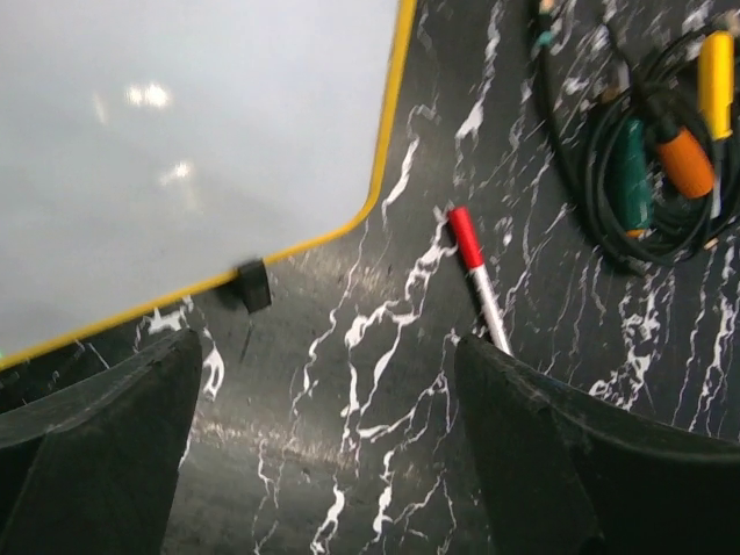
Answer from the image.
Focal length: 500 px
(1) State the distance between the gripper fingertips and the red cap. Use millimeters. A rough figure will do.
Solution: 204 mm.
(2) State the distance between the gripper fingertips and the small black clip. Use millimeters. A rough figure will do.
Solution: 103 mm.
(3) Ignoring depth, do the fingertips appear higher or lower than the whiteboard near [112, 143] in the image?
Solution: Lower.
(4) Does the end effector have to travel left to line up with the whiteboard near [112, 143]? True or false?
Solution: True.
